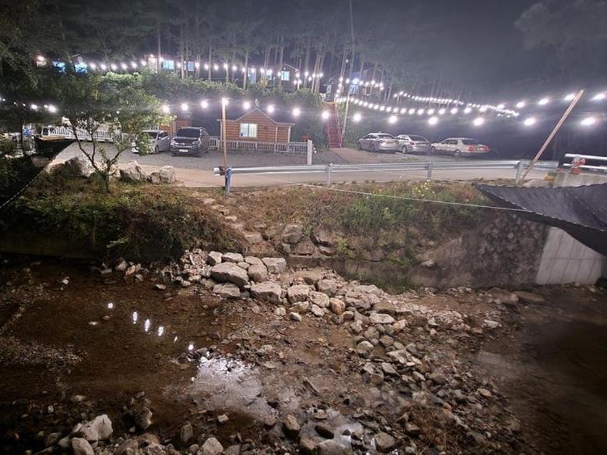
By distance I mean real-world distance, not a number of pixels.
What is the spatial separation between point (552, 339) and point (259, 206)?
8348 mm

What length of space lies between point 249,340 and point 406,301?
14.9 feet

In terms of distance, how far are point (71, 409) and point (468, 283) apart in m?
10.2

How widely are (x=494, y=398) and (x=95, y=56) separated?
4988 cm

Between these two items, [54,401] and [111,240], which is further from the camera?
[111,240]

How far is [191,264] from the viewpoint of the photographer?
7560 millimetres

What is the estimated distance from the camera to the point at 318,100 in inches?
1140

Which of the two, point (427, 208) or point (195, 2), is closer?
point (427, 208)

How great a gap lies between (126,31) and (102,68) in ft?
19.4

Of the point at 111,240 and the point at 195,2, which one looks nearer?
the point at 111,240

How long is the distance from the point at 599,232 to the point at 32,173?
13.7m

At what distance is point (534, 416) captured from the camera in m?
5.26

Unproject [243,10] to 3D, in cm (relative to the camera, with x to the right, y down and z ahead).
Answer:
(-756, -2672, 3707)

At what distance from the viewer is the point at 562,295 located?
10.5 m

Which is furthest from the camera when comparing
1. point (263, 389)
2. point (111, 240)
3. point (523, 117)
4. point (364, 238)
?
point (523, 117)

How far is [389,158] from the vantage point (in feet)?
75.7

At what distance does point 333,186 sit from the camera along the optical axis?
37.2ft

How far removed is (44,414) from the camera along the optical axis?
12.3ft

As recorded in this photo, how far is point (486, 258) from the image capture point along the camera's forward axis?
10395mm

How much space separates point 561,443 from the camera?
4.84 m

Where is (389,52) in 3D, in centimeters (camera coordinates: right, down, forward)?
(1266, -2644, 4744)

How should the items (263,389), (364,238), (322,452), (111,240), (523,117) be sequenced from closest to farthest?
(322,452) < (263,389) < (111,240) < (364,238) < (523,117)

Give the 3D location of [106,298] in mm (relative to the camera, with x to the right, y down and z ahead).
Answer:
(-4355, 1563, 6343)
